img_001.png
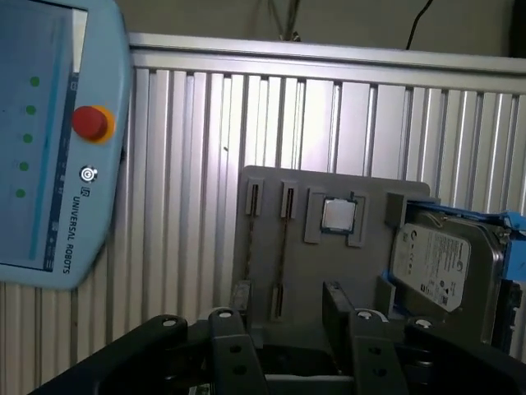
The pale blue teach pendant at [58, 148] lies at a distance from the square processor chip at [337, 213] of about 290 mm.
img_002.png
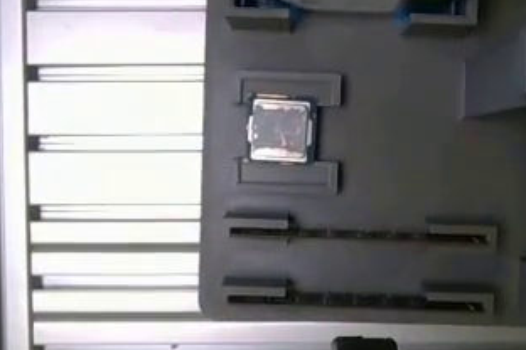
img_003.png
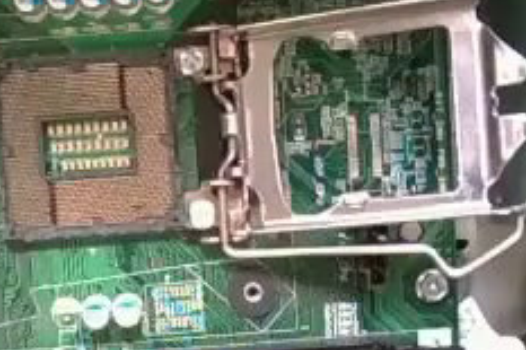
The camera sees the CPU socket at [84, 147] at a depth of 211 mm.
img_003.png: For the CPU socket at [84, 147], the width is 40 mm.
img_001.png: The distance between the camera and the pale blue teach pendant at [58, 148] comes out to 319 mm.
